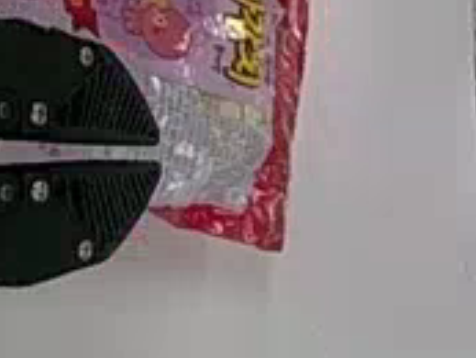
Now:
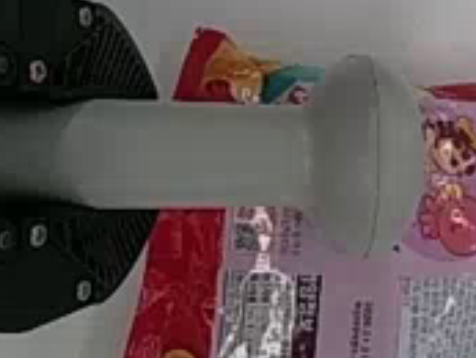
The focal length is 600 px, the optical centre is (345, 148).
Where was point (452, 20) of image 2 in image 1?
out of view
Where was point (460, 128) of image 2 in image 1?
out of view
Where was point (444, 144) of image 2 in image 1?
out of view
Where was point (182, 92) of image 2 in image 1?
out of view
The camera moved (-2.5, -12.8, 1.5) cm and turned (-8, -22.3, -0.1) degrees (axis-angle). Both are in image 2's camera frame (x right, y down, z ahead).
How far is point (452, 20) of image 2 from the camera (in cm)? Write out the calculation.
In image 1: out of view, so can't triangulate
Estimated depth ≈ 35.7 cm
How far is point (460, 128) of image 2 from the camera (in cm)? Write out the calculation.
In image 1: out of view, so can't triangulate
Estimated depth ≈ 27.8 cm
